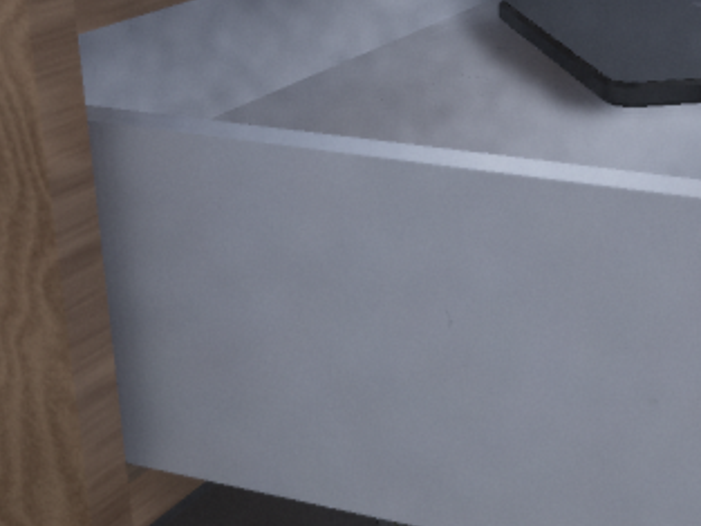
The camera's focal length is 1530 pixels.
[INFO] estimated 3D distance, the spot at pixel column 601, row 417 to the phone @ column 655, row 50: 12.6 in
[INFO] range offset the spot at pixel column 641, row 21 behind the spot at pixel column 601, row 417: 13.5 in
[INFO] camera range to the phone @ column 655, row 50: 20.6 in
[INFO] closer to camera (the spot at pixel column 605, row 119 vs the spot at pixel column 285, row 406): the spot at pixel column 285, row 406
[INFO] range to the spot at pixel column 540, row 388: 9.0 in
[INFO] the spot at pixel column 108, row 401 vs the spot at pixel column 442, row 128 closest: the spot at pixel column 108, row 401
[INFO] direct distance the spot at pixel column 108, row 401–the spot at pixel column 285, row 406: 1.2 in
